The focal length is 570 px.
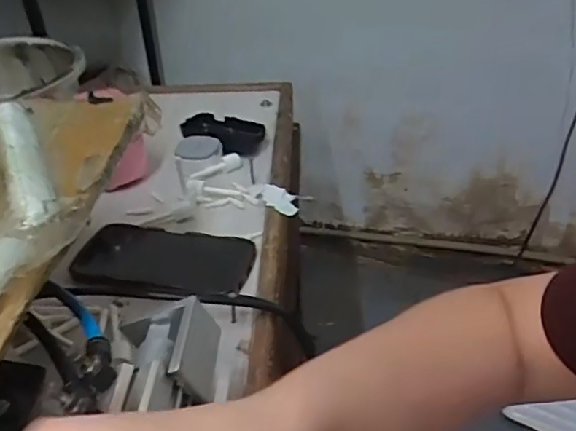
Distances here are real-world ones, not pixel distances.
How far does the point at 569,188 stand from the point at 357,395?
124.0 cm

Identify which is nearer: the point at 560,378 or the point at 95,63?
the point at 560,378

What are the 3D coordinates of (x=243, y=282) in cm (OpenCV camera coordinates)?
(-4.0, 6.1, 51.4)

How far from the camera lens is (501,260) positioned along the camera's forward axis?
4.959 ft

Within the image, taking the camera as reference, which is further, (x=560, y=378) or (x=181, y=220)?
(x=181, y=220)

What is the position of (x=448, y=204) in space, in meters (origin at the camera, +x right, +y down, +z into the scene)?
(0.425, -0.028, 1.506)

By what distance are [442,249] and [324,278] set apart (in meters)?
0.36

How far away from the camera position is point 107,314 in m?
0.49

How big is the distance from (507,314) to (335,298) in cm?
115.9

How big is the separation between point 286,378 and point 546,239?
133.0 centimetres

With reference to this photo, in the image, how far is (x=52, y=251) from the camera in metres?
0.32

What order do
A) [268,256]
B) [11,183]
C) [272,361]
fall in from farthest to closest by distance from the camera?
[268,256], [272,361], [11,183]

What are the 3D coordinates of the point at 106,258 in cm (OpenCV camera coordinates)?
(-17.5, 4.2, 54.5)

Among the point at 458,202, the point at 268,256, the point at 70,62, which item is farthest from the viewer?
the point at 458,202

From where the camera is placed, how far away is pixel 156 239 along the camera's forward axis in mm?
563

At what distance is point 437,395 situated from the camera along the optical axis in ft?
0.90

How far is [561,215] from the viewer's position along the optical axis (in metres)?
1.37

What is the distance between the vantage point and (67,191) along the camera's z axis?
38.3 centimetres

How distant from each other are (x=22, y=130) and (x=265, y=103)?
0.48m

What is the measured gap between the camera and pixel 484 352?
30.2 cm

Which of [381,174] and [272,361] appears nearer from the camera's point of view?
[272,361]

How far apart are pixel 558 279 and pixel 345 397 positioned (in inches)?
6.00

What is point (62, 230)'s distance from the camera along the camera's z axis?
0.34 m
